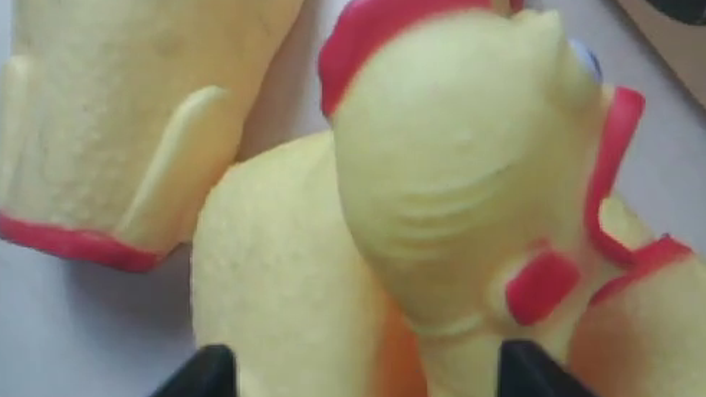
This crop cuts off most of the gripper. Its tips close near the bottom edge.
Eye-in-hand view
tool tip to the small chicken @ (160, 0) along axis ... 0.100 m
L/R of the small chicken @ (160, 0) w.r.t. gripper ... left
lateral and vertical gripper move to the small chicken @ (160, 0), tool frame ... left 0.055 m, then up 0.056 m
